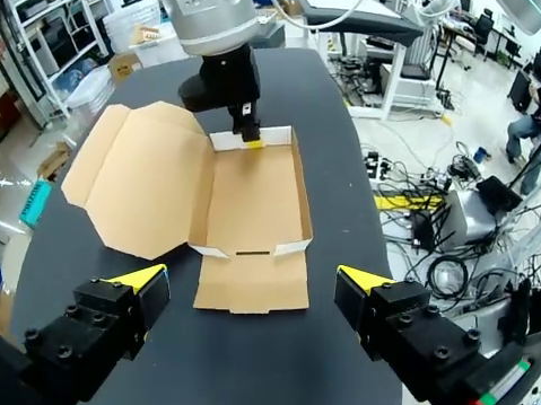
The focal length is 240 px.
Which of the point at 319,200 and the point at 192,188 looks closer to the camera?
the point at 192,188

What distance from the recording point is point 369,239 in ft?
1.015

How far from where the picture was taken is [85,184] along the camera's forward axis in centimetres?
21.9

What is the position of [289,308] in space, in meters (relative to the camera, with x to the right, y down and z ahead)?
(0.024, 0.127, 0.266)

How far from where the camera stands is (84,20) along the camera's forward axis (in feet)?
6.231

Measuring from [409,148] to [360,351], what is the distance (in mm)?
1559

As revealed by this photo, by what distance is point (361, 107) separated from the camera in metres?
1.579

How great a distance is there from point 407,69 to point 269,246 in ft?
6.021

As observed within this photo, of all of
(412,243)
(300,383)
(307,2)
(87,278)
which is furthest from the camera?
(307,2)

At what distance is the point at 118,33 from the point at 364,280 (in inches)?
83.55

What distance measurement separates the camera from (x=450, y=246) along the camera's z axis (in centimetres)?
87.4

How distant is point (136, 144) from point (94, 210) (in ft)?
0.369

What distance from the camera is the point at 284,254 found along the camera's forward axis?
0.995 feet

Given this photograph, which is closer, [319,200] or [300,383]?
[300,383]

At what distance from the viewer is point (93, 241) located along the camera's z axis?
319mm

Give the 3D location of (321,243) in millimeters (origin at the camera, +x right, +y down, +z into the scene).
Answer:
(68, 55, 312)

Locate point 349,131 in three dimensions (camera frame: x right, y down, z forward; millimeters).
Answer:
(152, -132, 422)

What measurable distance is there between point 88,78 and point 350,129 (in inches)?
88.90

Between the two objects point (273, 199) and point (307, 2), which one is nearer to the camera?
point (273, 199)

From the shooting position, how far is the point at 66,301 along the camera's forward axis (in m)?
0.259

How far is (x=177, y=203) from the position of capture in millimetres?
289

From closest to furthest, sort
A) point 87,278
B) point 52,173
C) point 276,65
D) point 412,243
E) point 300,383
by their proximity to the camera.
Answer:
point 300,383 < point 87,278 < point 276,65 < point 412,243 < point 52,173

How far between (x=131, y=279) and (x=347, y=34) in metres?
2.486
